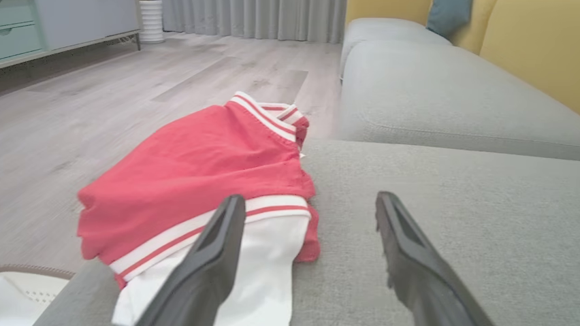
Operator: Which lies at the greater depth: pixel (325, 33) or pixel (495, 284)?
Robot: Pixel (325, 33)
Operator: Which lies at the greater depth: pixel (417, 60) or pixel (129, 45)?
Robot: Pixel (129, 45)
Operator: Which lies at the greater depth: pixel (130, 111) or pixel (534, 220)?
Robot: Pixel (130, 111)
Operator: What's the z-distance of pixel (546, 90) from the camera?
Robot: 96 cm
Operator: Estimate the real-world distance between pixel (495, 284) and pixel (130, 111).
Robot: 172 cm
